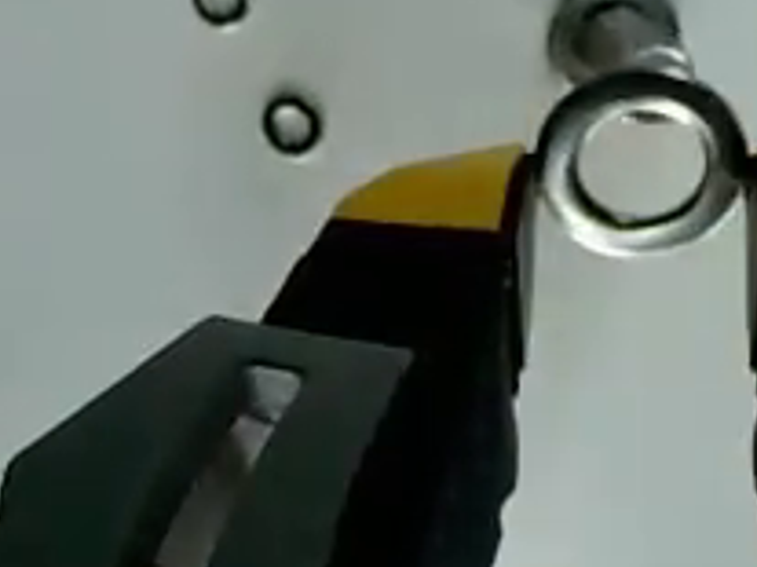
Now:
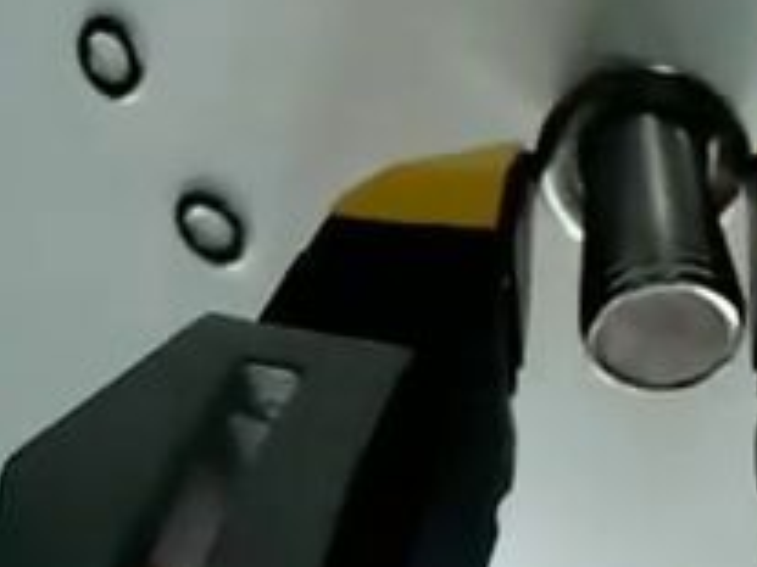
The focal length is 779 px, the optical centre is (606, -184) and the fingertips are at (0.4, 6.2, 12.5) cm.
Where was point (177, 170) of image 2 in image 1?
[269, 81]
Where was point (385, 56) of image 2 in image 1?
out of view
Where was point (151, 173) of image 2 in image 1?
[246, 87]
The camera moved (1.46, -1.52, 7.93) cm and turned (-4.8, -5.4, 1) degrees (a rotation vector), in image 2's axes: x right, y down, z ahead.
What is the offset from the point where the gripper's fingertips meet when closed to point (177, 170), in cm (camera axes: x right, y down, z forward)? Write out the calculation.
Match in image 1: (269, 81)
Lens distortion: too large to triangulate
Depth by eye ≈ 13.7 cm
Right of the camera ≈ -9.3 cm
Down from the camera ≈ 7.6 cm
From the fingertips = (right, down, depth) - fingertips = (-9.3, 7.6, 13.7) - (0.4, 6.2, 12.5) = (-9.7, 1.4, 1.2) cm
Would the fingertips close on that exact spot? no
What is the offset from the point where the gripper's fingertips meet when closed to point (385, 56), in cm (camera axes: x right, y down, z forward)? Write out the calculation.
Match in image 1: out of view, so can't triangulate
Depth by eye ≈ 13.8 cm
Right of the camera ≈ -4.2 cm
Down from the camera ≈ 4.5 cm
From the fingertips = (right, down, depth) - fingertips = (-4.2, 4.5, 13.8) - (0.4, 6.2, 12.5) = (-4.6, -1.7, 1.3) cm
Would the fingertips close on that exact spot? maybe
